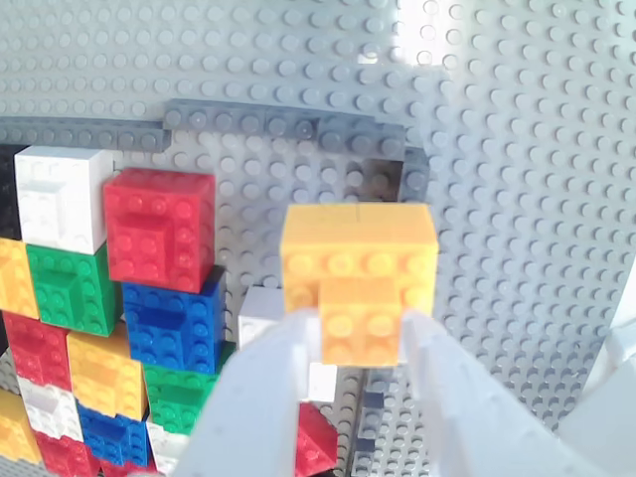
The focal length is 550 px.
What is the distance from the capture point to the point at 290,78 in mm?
164

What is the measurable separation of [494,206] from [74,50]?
0.159 metres

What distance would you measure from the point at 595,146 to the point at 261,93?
111mm

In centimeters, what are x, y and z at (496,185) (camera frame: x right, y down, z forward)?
(4.8, -1.1, 17.2)

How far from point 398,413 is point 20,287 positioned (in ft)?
0.530

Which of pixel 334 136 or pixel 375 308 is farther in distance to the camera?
pixel 334 136

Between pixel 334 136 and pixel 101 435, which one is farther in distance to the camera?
pixel 101 435

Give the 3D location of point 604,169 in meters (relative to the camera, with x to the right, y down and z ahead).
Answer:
(0.088, -0.017, 0.167)

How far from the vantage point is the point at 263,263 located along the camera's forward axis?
0.187 meters

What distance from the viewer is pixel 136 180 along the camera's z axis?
0.163m

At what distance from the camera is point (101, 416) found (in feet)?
0.631

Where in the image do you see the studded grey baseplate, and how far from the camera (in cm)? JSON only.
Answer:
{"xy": [518, 150], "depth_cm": 16.6}

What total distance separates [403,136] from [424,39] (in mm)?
33

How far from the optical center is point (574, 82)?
156 millimetres

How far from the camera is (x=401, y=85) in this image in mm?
162

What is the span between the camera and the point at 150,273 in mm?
153

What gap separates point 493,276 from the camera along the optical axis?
18.4cm

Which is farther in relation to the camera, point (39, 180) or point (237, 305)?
point (237, 305)
